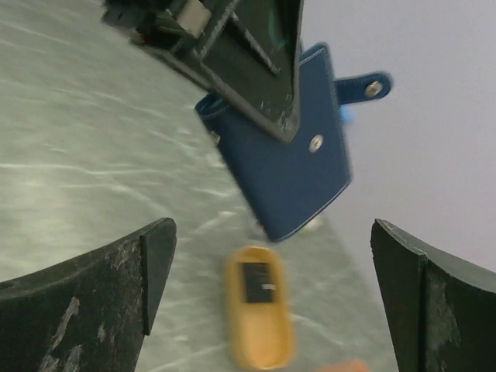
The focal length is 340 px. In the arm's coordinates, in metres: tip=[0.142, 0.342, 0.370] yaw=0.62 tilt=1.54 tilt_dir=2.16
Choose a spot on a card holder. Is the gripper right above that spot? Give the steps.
Card holder: pixel (284, 178)
Where the gripper would land: (52, 351)
Error right in the picture ≈ 0.020 m
Error up in the picture ≈ 0.046 m
Picture right, in the arm's axes = (cos(yaw), sin(yaw)) = (cos(0.62), sin(0.62)) = (0.814, 0.581)
Picture up, in the arm's axes = (-sin(yaw), cos(yaw)) = (-0.581, 0.814)
Move = error right * picture right + error up * picture up = 0.020 * (0.814, 0.581) + 0.046 * (-0.581, 0.814) = (-0.010, 0.049) m
New position = tip + move = (0.142, 0.342) + (-0.010, 0.049) = (0.132, 0.391) m
Distance to move = sqrt((-0.010)^2 + 0.049^2) = 0.050 m
Lined up (within 0.02 m)? 0.050 >= 0.02, so no
